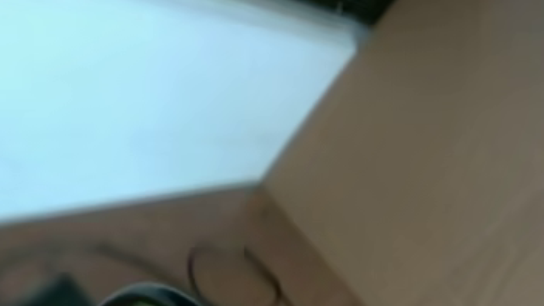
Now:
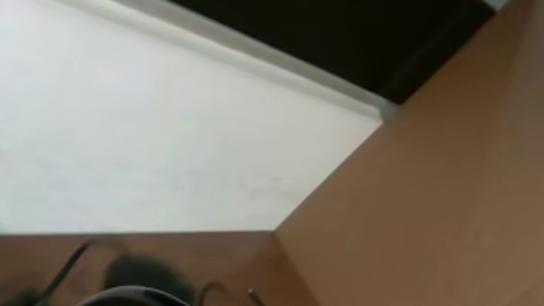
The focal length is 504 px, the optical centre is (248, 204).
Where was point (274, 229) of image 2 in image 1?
[259, 179]
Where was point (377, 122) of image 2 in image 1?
[351, 49]
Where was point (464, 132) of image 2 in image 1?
[444, 46]
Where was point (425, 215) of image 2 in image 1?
[413, 141]
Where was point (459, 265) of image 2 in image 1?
[455, 188]
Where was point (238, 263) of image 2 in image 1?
[225, 220]
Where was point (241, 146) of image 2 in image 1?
[207, 94]
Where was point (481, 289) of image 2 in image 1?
[480, 210]
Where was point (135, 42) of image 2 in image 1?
out of view
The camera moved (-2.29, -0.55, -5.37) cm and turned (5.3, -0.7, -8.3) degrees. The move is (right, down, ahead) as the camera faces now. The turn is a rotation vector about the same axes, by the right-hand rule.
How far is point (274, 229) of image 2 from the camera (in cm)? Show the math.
Same point in image 1: (259, 179)
Lens distortion: small
With the camera's turn undone = (259, 179) rotated by (-5.3, 0.7, 8.3) degrees = (265, 228)
Disparity in x = 265 − 274 = -9 px, too small to triangulate
Depth by eye ≈ 117.6 cm
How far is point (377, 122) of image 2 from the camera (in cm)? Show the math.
Same point in image 1: (351, 49)
Lens distortion: small
With the camera's turn undone = (351, 49) rotated by (-5.3, 0.7, 8.3) degrees = (373, 115)
Disparity in y = 115 − 122 = -7 px, too small to triangulate
Depth by eye ≈ 102.3 cm
